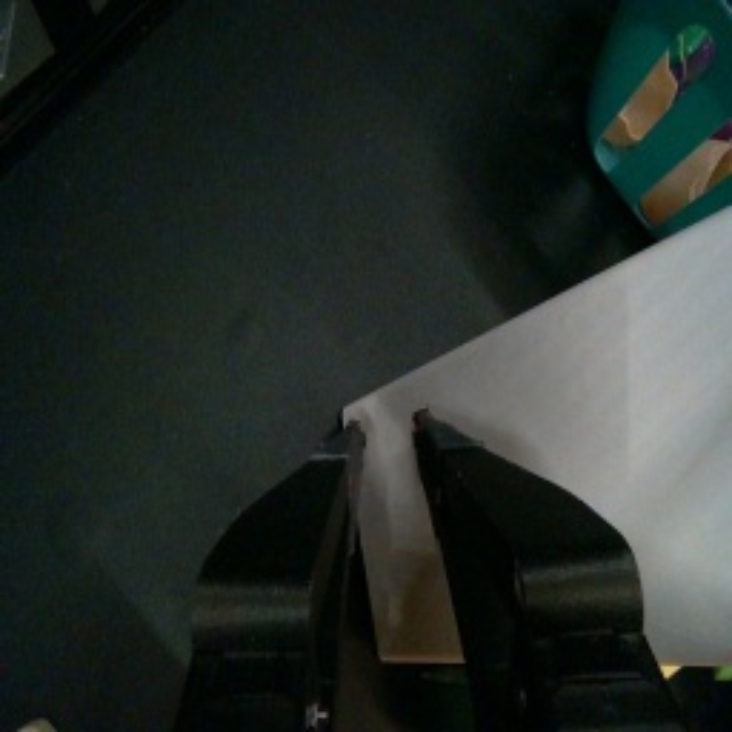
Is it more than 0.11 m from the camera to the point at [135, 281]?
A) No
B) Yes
B
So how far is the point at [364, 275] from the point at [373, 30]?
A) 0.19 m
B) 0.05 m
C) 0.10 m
C
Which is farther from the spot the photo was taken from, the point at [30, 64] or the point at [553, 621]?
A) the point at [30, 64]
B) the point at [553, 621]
A
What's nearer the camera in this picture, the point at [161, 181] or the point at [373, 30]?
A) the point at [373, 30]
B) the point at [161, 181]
B
